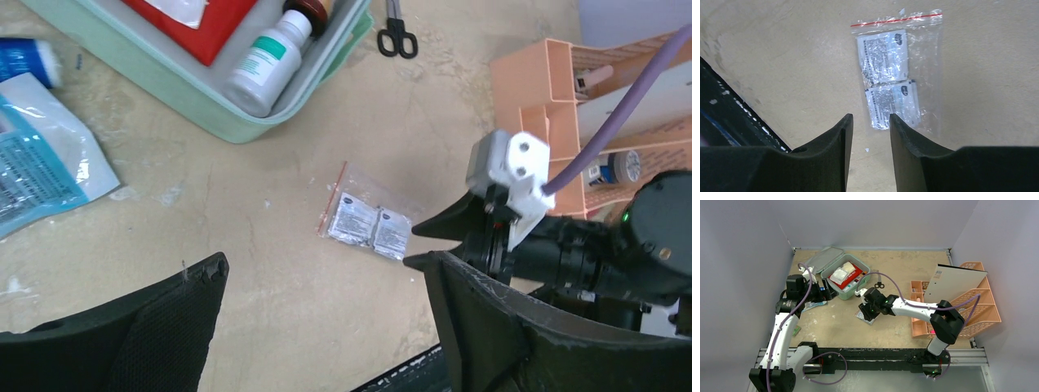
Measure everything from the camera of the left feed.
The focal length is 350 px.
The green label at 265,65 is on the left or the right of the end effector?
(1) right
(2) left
2
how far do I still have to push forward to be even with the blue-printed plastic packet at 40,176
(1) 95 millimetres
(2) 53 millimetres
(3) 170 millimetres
1
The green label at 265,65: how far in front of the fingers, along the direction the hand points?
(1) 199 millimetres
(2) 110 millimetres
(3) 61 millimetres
1
